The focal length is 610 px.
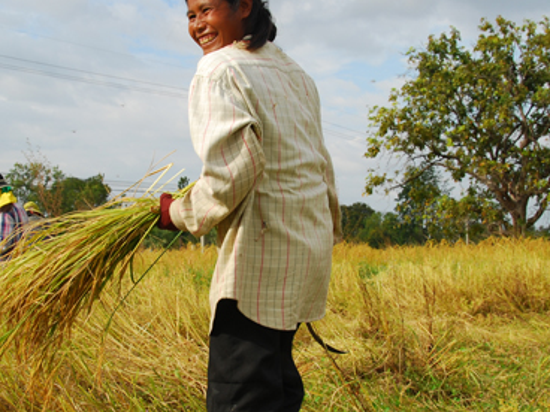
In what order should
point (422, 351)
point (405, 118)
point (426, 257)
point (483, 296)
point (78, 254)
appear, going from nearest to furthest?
1. point (78, 254)
2. point (422, 351)
3. point (483, 296)
4. point (426, 257)
5. point (405, 118)

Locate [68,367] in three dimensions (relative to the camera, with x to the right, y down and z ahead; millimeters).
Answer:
(-881, 691, 2512)

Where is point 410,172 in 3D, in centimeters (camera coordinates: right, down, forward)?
(481, -119, 2277)

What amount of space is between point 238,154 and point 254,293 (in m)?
0.35

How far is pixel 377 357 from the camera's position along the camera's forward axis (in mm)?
3216

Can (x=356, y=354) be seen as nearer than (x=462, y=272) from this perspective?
Yes

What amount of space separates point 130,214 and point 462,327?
3.28 meters

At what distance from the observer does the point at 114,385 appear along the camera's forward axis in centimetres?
247

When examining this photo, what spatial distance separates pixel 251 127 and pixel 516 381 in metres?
2.32

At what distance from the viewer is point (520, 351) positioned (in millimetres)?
3829

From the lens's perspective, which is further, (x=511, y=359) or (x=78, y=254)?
(x=511, y=359)

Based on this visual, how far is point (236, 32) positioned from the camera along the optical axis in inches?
67.2

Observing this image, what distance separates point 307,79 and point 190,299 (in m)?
2.38

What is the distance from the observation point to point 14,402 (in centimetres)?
216

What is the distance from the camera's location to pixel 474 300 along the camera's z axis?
5440mm

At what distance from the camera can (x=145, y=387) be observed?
8.63 ft

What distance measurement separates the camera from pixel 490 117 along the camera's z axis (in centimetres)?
2279

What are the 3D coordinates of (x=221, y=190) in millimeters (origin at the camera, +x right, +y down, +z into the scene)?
(-125, -36, 1424)

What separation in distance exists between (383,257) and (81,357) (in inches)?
325

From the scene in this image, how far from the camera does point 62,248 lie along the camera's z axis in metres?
1.86

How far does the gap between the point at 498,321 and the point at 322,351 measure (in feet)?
6.62

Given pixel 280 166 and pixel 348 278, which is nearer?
pixel 280 166

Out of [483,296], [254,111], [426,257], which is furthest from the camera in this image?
[426,257]
